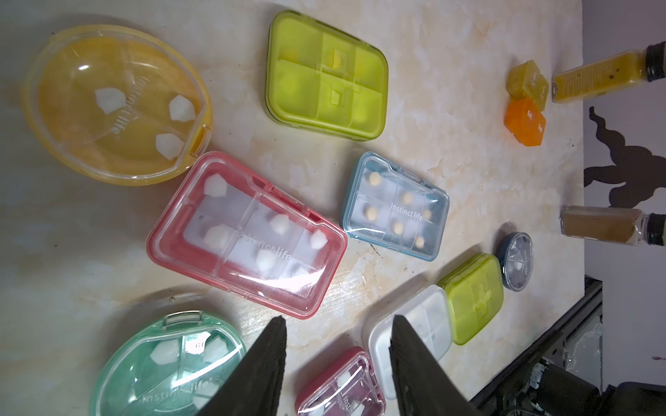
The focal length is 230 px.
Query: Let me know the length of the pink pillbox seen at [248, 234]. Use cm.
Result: Approximately 11.5 cm.
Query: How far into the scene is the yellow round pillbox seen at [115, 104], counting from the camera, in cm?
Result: About 12.4 cm.
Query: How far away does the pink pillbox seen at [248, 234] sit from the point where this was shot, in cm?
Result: Maybe 14.9 cm.
